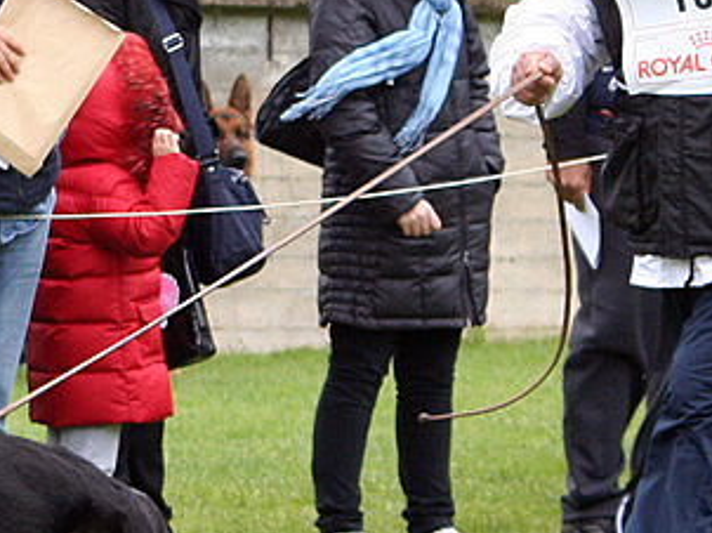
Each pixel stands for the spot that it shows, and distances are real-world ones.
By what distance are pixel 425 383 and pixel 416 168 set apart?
2.64ft

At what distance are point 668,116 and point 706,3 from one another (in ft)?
0.92

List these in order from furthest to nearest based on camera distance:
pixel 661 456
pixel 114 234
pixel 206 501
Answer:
pixel 206 501 > pixel 114 234 > pixel 661 456

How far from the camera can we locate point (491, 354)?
896 inches

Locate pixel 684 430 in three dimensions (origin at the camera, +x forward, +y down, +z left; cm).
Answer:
(945, 37, -74)

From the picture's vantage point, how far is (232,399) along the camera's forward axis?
2001 cm

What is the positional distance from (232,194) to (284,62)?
1010 centimetres

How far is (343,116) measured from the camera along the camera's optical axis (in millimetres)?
12550

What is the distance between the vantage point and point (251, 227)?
41.3ft

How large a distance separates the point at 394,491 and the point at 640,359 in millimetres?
2186

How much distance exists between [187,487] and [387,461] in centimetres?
157

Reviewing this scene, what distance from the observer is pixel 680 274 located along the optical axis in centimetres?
965

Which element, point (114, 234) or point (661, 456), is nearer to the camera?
point (661, 456)

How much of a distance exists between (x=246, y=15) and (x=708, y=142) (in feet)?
42.7

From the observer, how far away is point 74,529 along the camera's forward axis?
8.72 meters

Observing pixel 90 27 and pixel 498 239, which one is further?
pixel 498 239

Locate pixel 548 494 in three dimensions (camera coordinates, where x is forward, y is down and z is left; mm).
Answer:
(15824, 863, -728)

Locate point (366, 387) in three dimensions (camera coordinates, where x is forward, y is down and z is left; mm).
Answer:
(12937, 377, -33)

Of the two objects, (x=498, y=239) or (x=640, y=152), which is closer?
(x=640, y=152)

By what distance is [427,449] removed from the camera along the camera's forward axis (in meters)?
13.2

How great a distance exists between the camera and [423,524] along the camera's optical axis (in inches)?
518

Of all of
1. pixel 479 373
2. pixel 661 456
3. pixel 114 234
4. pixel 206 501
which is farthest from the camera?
pixel 479 373

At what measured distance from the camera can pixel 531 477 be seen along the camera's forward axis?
16.4m
